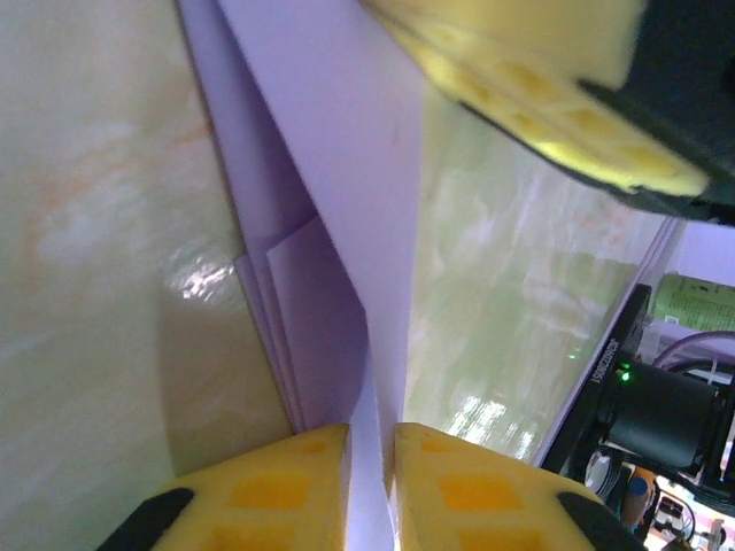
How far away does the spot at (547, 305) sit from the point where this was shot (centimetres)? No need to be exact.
It's about 19 centimetres away.
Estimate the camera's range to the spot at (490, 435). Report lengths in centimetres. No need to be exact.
Roughly 18 centimetres from the viewpoint.
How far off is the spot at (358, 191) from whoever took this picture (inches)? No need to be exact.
3 inches.
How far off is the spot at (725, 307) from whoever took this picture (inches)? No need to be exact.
Somewhere near 17 inches.
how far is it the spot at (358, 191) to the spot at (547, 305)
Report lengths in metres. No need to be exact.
About 0.14 metres, straight-line.
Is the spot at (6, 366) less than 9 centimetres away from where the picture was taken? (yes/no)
yes
